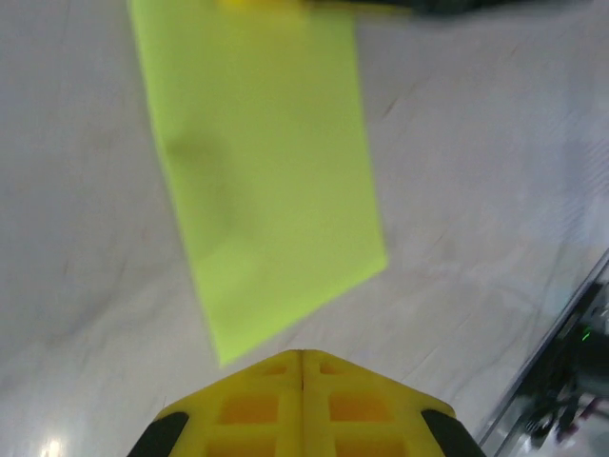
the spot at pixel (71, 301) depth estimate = 10.5 centimetres.
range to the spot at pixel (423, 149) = 19.7 centimetres.
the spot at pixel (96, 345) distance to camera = 11.0 centimetres.
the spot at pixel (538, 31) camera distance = 26.8 centimetres.
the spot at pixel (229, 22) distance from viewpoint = 12.5 centimetres.
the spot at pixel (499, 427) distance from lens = 29.1 centimetres.
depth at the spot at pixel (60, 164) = 10.0 centimetres.
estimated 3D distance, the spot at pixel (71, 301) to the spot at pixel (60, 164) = 3.8 centimetres.
